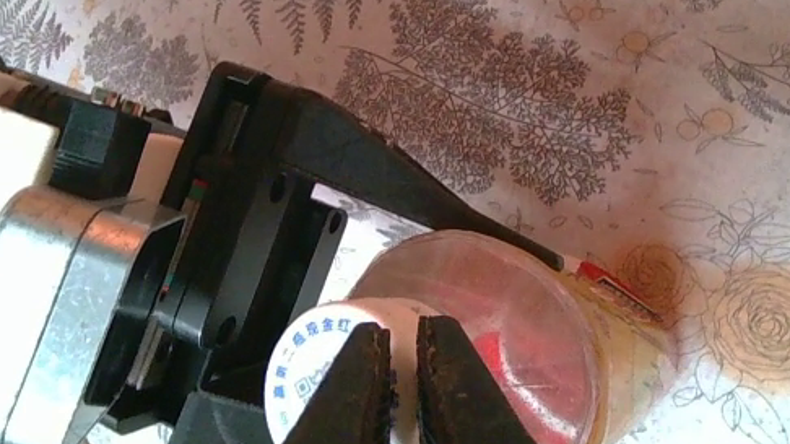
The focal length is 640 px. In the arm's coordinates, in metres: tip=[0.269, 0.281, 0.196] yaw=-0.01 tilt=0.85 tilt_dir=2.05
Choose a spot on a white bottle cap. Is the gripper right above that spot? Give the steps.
White bottle cap: pixel (312, 340)
Where the gripper would land: (512, 335)
Offset right in the picture: about -0.016 m
Offset up in the picture: about 0.002 m
Picture right, in the arm's axes = (cos(yaw), sin(yaw)) = (cos(-0.01), sin(-0.01)) = (1.000, -0.010)
Picture up, in the arm's axes = (-sin(yaw), cos(yaw)) = (0.010, 1.000)
Move = offset right * picture right + offset up * picture up = -0.016 * (1.000, -0.010) + 0.002 * (0.010, 1.000) = (-0.016, 0.002) m
Target = tip + move = (0.269, 0.281) + (-0.016, 0.002) = (0.253, 0.283) m
Distance to move = sqrt((-0.016)^2 + 0.002^2) = 0.016 m
Lined up (within 0.02 m)? 0.016 < 0.02, so yes
